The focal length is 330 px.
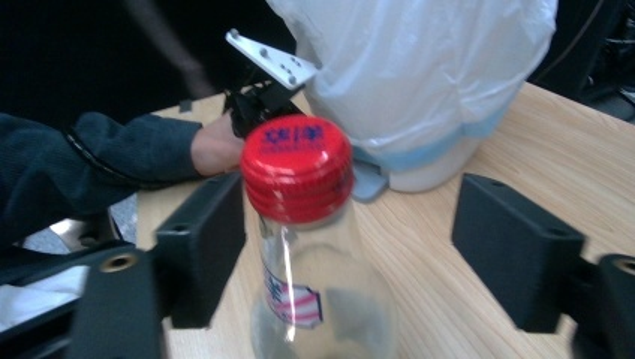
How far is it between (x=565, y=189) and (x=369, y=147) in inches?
8.50

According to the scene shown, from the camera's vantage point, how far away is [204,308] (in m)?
0.07

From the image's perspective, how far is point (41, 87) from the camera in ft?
3.63

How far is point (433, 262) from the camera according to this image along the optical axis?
0.944ft

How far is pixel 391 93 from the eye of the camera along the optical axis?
0.26m

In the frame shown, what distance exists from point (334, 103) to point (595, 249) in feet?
0.86

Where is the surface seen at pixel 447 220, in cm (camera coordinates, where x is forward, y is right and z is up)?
(32.3, 12.9, -4.1)

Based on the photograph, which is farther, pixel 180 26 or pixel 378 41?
pixel 180 26

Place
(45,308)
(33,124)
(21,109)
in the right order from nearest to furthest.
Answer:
(45,308), (33,124), (21,109)

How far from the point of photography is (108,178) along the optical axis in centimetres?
37.2

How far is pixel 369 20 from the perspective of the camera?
23.5 cm

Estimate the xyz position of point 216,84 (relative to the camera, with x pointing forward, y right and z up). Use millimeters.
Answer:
(1325, -410, 386)

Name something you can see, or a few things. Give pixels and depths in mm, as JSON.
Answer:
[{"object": "red cap", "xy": [297, 165], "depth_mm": 72}]

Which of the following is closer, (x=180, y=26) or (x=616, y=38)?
(x=180, y=26)

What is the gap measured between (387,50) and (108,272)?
228 millimetres

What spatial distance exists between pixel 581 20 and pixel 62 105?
1.95 m

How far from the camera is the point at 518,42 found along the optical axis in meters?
0.25

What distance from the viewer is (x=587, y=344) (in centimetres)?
6.4
